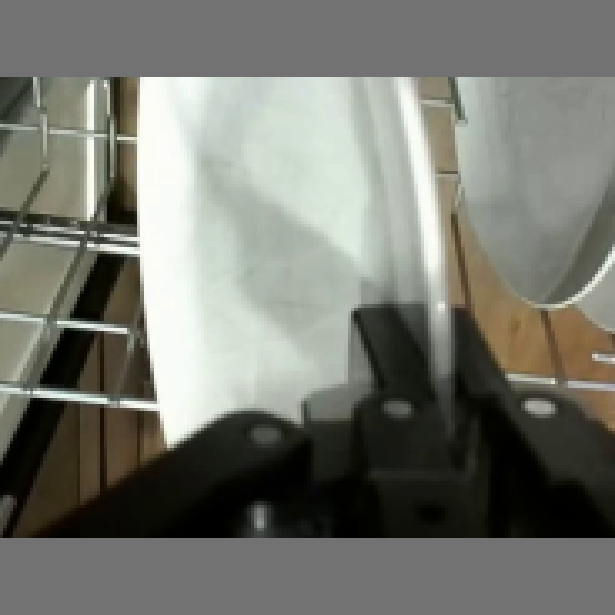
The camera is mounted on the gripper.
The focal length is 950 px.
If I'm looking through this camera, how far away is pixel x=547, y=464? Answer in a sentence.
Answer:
The range from the camera to pixel x=547, y=464 is 11.7 centimeters.
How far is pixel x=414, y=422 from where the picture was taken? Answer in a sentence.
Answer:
From where the picture was taken, pixel x=414, y=422 is about 12.6 centimeters away.
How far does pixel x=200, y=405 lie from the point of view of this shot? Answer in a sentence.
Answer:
Pixel x=200, y=405 has a depth from the camera of 25.7 centimeters.
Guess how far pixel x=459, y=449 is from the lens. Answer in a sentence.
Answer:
Pixel x=459, y=449 lies at roughly 14.5 centimeters from the camera.
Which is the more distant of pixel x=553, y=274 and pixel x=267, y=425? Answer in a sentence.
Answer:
Of the two, pixel x=553, y=274 and pixel x=267, y=425, the farther is pixel x=553, y=274.
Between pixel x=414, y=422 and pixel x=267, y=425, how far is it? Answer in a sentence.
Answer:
The segment joining pixel x=267, y=425 and pixel x=414, y=422 has a length of 2.0 centimeters.
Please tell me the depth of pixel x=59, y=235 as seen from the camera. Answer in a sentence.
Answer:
The camera sees pixel x=59, y=235 at a depth of 54.6 centimeters.
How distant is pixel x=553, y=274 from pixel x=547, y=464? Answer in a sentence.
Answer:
Measured in 3D, the distance from pixel x=547, y=464 to pixel x=553, y=274 is 31.2 centimeters.
